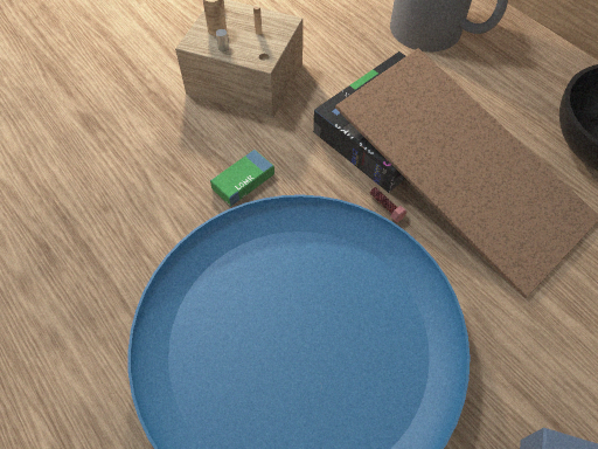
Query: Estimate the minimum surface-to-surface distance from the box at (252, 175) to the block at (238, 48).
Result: 2.0 in.
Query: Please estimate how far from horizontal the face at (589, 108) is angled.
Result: 47°.
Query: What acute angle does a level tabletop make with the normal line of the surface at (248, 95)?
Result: 0°.
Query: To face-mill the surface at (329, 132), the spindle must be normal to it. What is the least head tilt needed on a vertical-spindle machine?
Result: 90°.
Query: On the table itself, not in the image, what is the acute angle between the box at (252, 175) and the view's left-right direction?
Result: 44°.
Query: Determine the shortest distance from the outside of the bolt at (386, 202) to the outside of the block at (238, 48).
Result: 4.9 in.
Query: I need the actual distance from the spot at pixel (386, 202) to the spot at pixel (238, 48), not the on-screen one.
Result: 7.5 in.
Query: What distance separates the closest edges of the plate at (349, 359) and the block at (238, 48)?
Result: 4.2 in.
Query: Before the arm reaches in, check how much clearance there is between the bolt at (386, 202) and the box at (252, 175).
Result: 3.4 in.
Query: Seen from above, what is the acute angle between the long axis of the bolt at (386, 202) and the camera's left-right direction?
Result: 51°.
